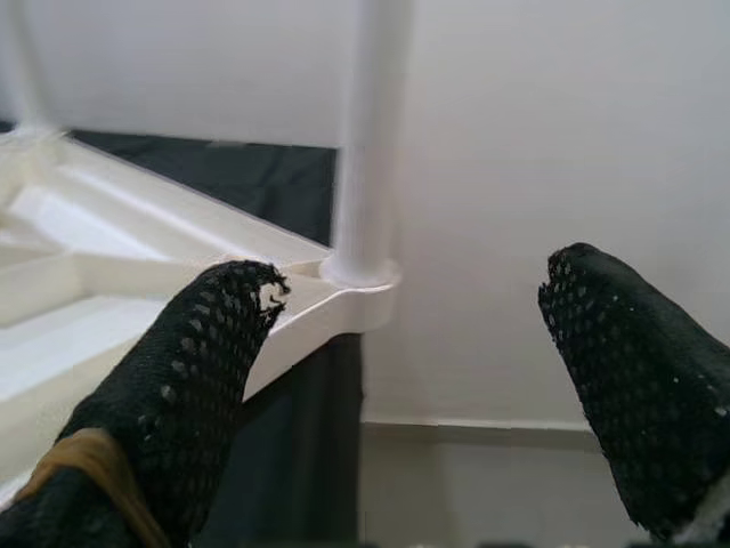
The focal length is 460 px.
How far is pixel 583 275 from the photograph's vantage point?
83 mm

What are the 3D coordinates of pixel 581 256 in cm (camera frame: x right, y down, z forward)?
(4.1, -0.2, 8.8)

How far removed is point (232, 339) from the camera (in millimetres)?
78

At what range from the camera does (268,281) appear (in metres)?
0.092

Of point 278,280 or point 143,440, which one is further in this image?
point 278,280

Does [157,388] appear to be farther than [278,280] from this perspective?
No

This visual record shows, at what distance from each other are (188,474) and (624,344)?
68 mm

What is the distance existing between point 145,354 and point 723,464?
78mm

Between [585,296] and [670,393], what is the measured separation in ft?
0.072

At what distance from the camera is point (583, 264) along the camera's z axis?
0.280ft

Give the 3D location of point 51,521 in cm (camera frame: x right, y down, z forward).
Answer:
(-3.8, 3.1, 5.4)

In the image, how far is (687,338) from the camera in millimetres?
67

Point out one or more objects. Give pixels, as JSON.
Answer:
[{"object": "upright white plastic leg", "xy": [367, 137]}]

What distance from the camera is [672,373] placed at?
2.51 inches

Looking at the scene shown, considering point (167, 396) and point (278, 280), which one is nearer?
point (167, 396)

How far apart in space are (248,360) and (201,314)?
0.014 meters

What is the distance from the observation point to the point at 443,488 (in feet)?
2.729

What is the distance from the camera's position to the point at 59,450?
5.7 centimetres
